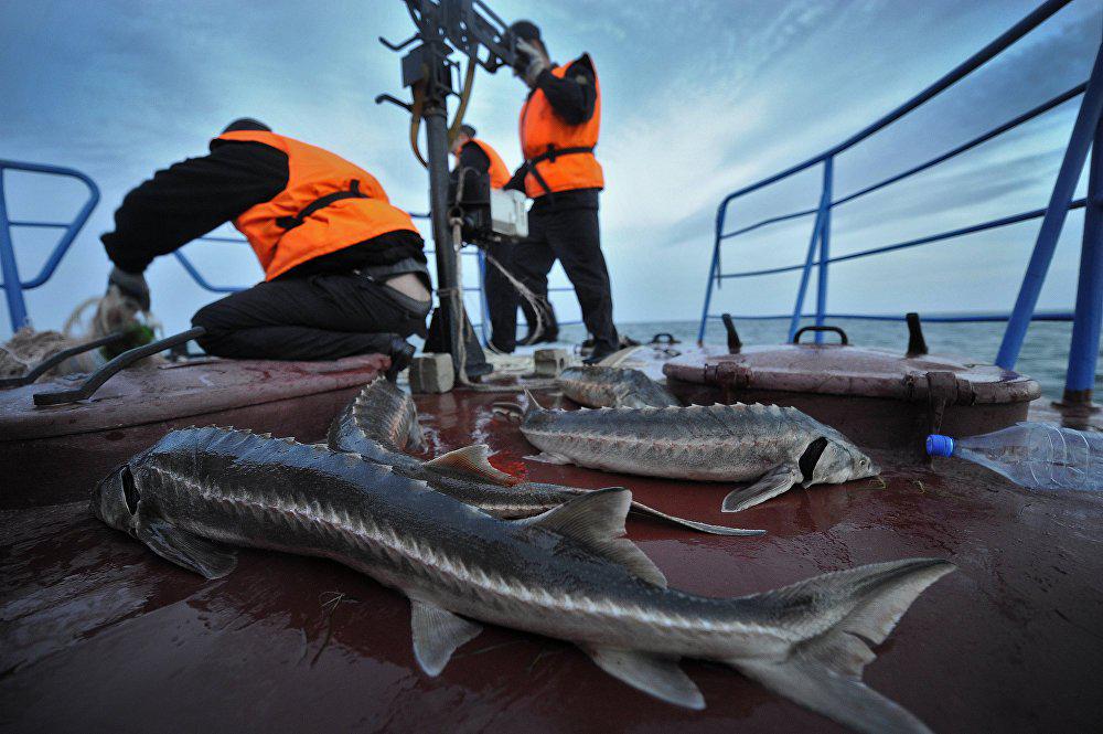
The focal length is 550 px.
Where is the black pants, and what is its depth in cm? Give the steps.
Location: (309, 319)
Edges: (192, 323), (426, 310)
Size in the image = sqrt((426 - 192)^2 + (323 - 310)^2) = 234 px
Actual size: about 79.2 cm
Depth = focal length * actual size / size in the image = 550 * 79.2 / 234 = 186.2 cm
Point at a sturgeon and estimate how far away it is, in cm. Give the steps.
Location: (457, 466)
Edges: (334, 419), (761, 532)
Size in the image = sqrt((761 - 334)^2 + (532 - 419)^2) = 442 px
Actual size: about 78.7 cm
Depth = focal length * actual size / size in the image = 550 * 78.7 / 442 = 97.9 cm
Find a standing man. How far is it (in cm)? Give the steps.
Location: (561, 183)
Edges: (528, 21), (588, 359)
Size in the image = sqrt((588 - 528)^2 + (359 - 21)^2) = 343 px
Actual size: about 169.2 cm
Depth = focal length * actual size / size in the image = 550 * 169.2 / 343 = 271.3 cm
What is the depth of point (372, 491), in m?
0.851
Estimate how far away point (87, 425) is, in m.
1.169
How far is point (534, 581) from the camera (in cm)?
74.5
